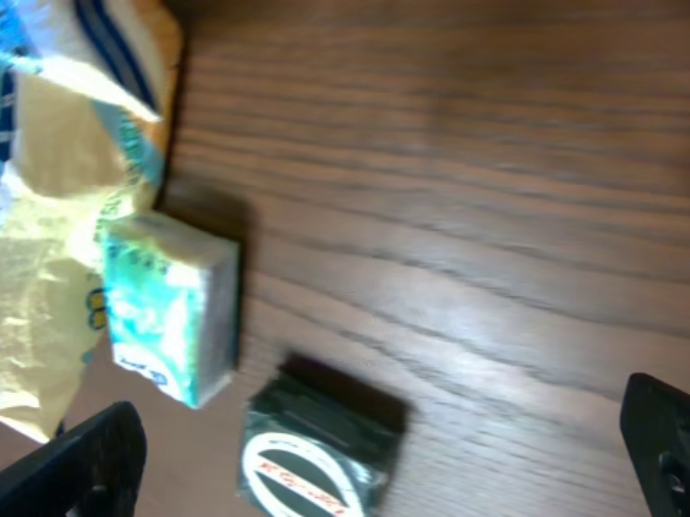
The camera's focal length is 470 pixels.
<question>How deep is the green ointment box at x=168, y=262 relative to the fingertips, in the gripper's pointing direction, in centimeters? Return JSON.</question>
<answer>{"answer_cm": 8.3}</answer>
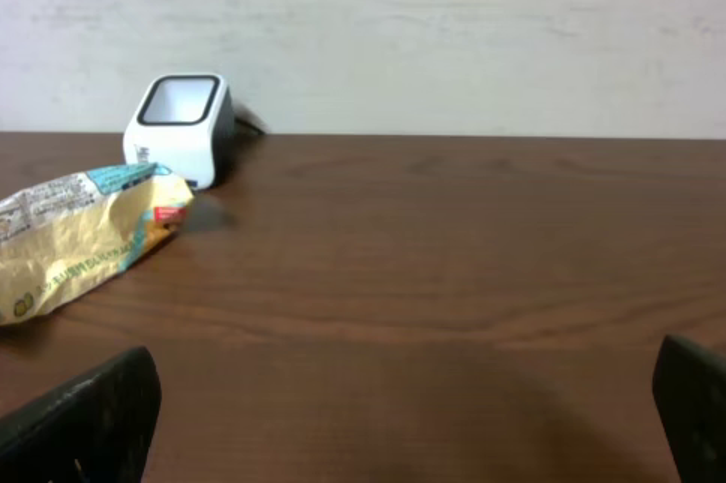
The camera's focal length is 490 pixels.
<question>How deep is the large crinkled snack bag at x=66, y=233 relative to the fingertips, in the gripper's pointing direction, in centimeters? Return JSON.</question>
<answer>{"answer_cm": 23.4}</answer>
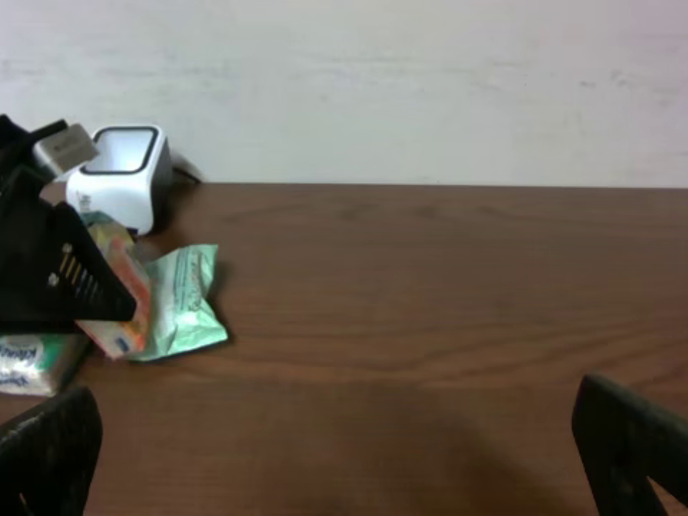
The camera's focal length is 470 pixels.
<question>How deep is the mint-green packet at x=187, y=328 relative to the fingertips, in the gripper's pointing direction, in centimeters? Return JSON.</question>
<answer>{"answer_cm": 20.6}</answer>
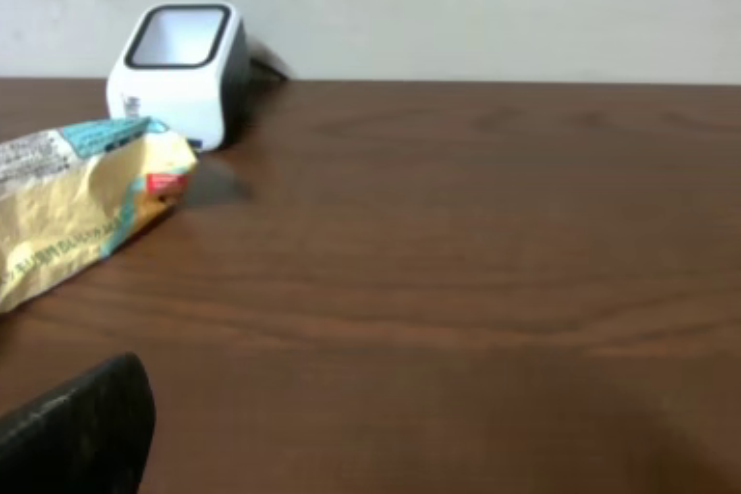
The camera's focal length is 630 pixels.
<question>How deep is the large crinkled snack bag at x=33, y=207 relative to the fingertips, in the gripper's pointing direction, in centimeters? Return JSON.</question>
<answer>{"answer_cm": 23.4}</answer>
